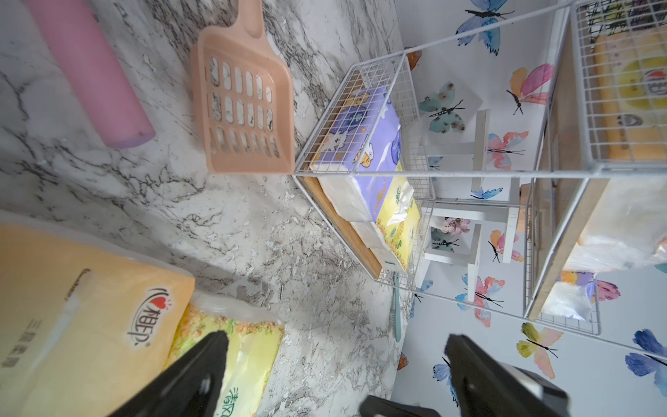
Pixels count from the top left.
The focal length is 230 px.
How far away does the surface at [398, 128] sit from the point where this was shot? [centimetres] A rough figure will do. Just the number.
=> 30
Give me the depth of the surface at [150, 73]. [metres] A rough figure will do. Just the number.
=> 0.15
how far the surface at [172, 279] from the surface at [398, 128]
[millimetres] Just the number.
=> 281
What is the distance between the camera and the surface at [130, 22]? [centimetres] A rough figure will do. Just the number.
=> 14
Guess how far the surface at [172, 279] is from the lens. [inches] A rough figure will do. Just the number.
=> 5
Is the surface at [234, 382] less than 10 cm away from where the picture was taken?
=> Nope
